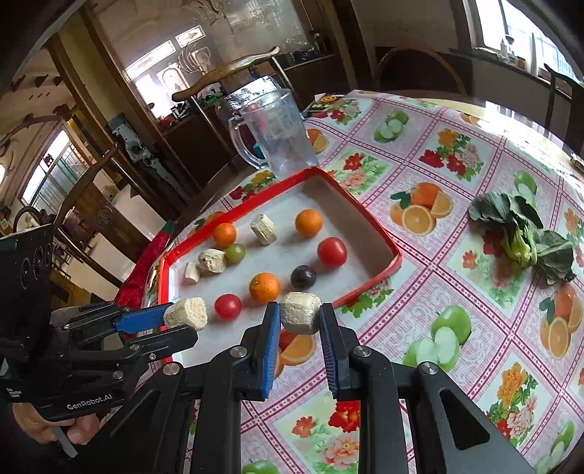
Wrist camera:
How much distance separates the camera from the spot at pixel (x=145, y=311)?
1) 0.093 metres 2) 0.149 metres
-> 2
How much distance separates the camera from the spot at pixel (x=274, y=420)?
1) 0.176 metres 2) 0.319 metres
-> 1
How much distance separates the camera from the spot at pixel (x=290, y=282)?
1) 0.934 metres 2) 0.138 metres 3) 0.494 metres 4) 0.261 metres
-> 4
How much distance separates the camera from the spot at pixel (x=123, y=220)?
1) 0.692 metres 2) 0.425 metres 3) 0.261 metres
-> 1
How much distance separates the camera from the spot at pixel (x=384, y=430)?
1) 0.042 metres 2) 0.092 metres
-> 1
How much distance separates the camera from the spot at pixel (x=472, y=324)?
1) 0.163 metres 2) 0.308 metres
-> 1
